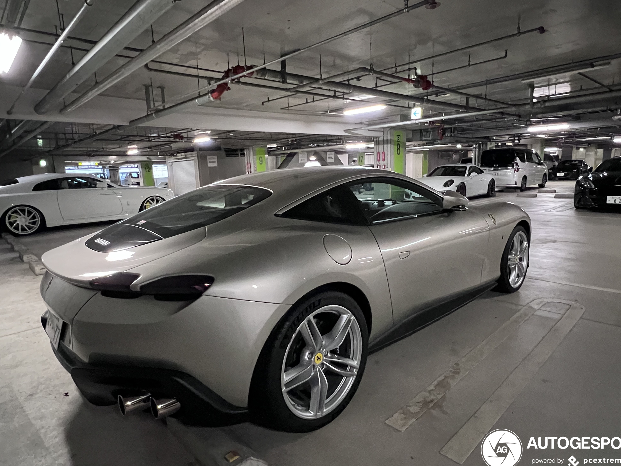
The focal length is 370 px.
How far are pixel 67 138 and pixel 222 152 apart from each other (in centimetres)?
1136

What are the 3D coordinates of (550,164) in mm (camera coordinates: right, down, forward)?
(17112, -4891, 26242)

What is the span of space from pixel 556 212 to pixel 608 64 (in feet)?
11.3

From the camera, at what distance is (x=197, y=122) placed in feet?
41.5

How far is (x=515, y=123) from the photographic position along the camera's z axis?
1628 centimetres

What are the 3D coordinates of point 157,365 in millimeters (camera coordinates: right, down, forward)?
(-614, 534, 1488)

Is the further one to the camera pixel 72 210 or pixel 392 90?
pixel 392 90

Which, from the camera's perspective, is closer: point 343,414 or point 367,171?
point 343,414

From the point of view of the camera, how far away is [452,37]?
6464mm

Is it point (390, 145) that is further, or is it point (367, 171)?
point (390, 145)

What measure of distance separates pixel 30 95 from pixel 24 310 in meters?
8.06

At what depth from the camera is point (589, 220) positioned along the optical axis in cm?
804

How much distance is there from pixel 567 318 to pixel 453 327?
0.97 m

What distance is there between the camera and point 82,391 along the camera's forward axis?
1655mm

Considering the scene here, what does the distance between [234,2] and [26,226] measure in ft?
25.8

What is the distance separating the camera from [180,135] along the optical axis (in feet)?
49.3

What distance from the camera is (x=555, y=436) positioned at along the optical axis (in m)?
1.77

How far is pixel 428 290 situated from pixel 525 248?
187 cm

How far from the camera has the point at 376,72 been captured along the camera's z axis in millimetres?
7015

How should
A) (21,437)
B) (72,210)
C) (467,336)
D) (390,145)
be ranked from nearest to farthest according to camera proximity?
(21,437) < (467,336) < (72,210) < (390,145)

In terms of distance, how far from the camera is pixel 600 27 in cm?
630

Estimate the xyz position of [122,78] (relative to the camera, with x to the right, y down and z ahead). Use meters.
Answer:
(-2.92, -2.40, 5.73)

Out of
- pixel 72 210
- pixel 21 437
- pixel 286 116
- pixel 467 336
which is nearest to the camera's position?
pixel 21 437
